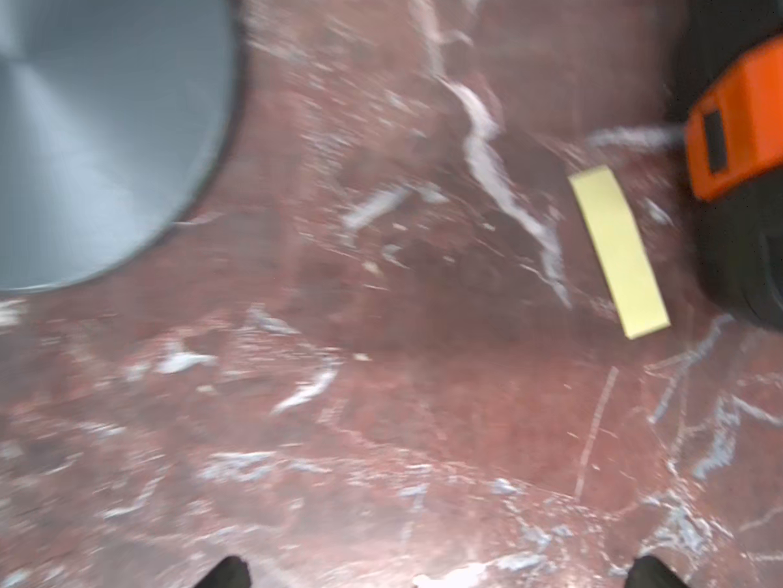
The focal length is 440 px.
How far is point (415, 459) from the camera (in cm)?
20.6
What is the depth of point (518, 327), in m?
0.21
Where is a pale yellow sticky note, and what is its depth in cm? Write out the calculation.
Pixel: (600, 197)
Opposite edges: (591, 169), (649, 332)
Span in pixels = sqrt((649 - 591)**2 + (332 - 169)**2) = 173 px
Real span ~ 7.7 cm
Depth = focal length * real span / span in pixels = 440 * 7.7 / 173 = 19.6 cm
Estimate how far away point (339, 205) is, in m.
0.21
